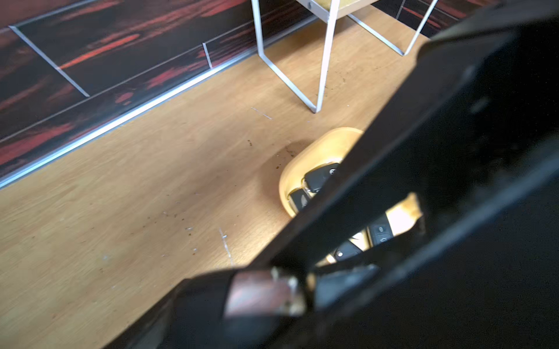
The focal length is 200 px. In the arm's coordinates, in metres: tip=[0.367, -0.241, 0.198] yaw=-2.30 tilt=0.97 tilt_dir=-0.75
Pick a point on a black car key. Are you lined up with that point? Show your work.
Black car key: pixel (315, 177)
Spot straight below the gripper: (281, 289)
Gap right in the picture ≈ 0.049 m
Gap up in the picture ≈ 0.135 m
Picture right, in the arm's axes = (cos(yaw), sin(yaw)) = (cos(-2.30), sin(-2.30)) = (-0.666, -0.746)
Picture up, in the arm's axes = (-sin(yaw), cos(yaw)) = (0.746, -0.666)
Move = gap right · picture right + gap up · picture up = 0.049 · (-0.666, -0.746) + 0.135 · (0.746, -0.666) = (0.068, -0.126) m
Target = tip + move = (0.367, -0.241) + (0.068, -0.126) = (0.435, -0.367) m
Length of the move = √(0.068² + (-0.126)²) = 0.143 m
Lined up (within 0.02 m)? 0.143 ≥ 0.02, so no
